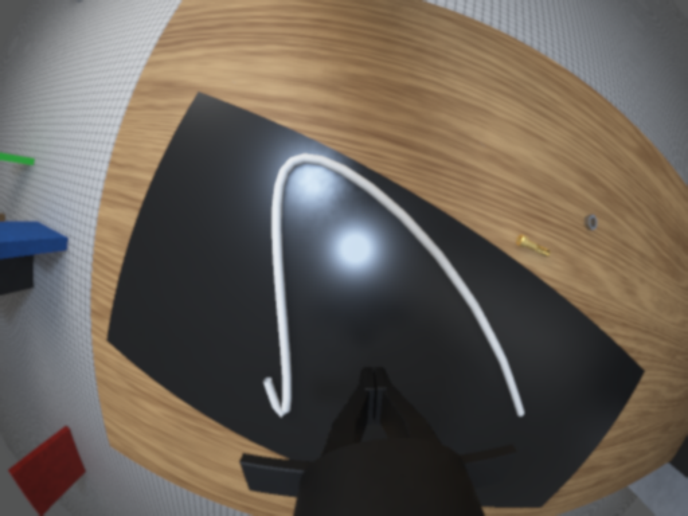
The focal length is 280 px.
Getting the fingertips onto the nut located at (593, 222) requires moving 0.209 m right, 0.102 m up and 0.050 m forward.
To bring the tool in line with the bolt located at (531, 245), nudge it right.
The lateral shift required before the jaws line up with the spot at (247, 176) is 0.087 m left.
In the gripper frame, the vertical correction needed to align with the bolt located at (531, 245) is 0.079 m up.
